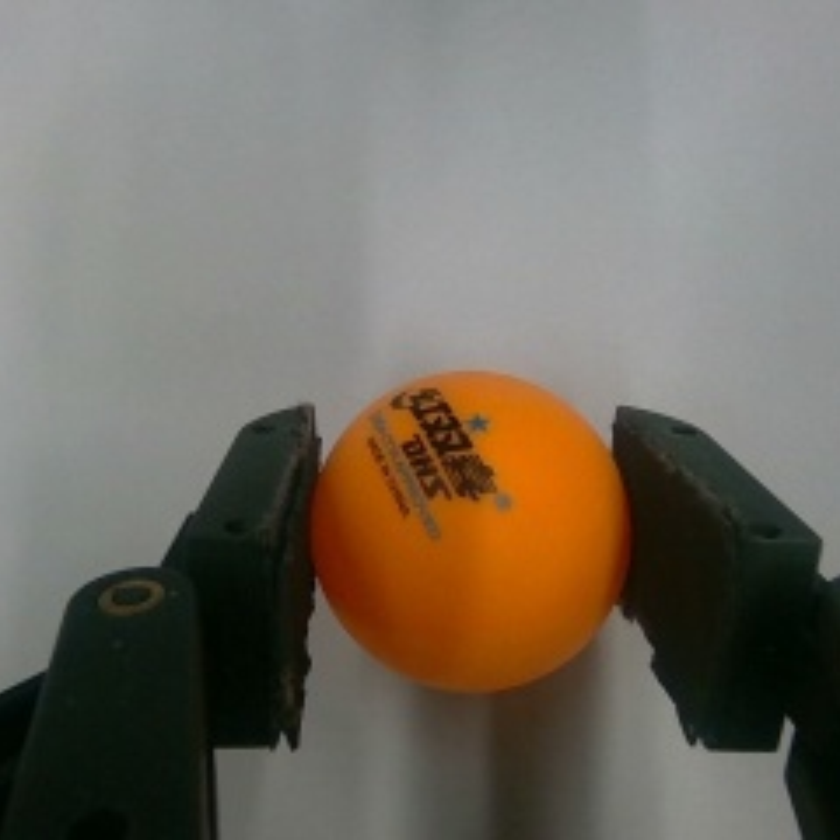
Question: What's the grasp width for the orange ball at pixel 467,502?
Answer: 0.034 m

